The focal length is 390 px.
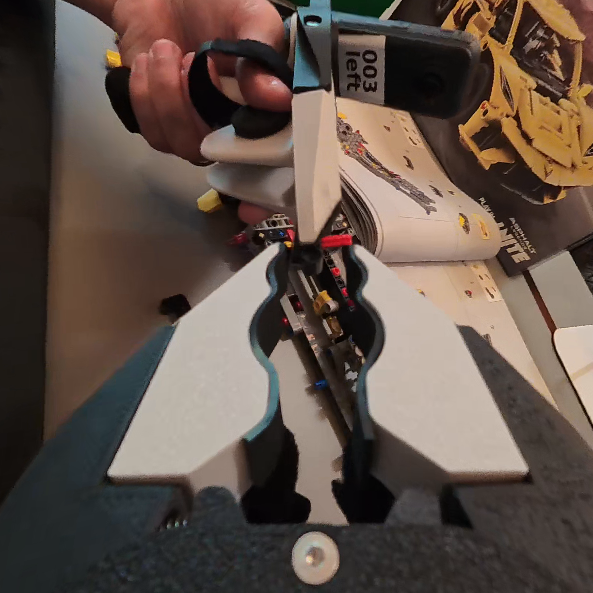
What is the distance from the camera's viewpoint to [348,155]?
1.278ft

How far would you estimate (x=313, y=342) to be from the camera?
0.267m

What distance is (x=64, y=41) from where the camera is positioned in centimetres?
28.9

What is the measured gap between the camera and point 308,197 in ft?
0.459

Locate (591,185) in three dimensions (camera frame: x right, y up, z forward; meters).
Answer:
(0.302, 0.113, 0.373)

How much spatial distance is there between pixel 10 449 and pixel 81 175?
161mm

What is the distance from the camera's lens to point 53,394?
0.637ft

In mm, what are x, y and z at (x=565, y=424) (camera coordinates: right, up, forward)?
(49, -23, 68)

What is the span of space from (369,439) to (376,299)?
0.137ft

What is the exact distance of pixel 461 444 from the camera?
0.217ft

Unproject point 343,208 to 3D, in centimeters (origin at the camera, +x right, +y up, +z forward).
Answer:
(4.5, 8.0, 34.9)

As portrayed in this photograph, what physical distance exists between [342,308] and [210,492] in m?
0.212

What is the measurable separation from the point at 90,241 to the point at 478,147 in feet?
1.413

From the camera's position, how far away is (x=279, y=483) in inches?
8.76

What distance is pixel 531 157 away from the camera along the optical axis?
0.411 m

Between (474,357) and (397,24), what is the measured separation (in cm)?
22.0

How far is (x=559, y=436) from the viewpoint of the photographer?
66 mm
